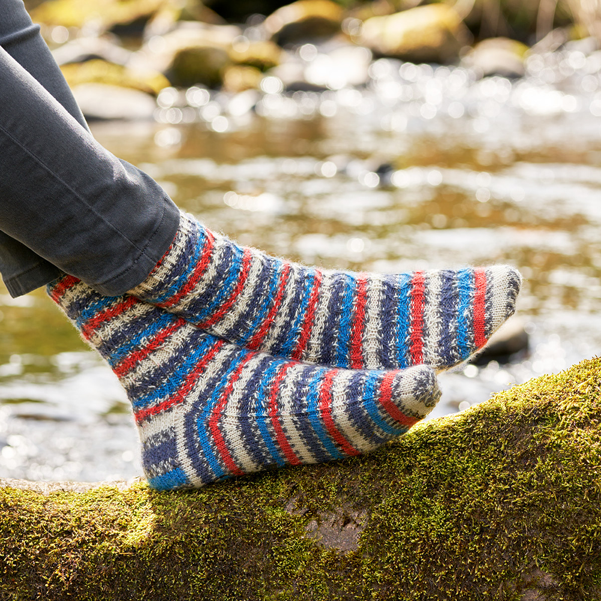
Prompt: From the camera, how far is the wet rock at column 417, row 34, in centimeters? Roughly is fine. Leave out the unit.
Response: 455

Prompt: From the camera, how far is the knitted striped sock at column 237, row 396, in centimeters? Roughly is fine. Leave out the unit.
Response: 75

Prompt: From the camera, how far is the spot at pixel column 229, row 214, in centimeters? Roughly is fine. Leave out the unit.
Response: 216

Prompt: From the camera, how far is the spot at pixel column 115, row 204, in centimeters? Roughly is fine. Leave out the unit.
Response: 71

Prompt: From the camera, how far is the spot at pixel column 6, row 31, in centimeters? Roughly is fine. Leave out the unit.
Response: 75

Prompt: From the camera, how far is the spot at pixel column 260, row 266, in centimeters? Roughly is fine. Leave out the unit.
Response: 77

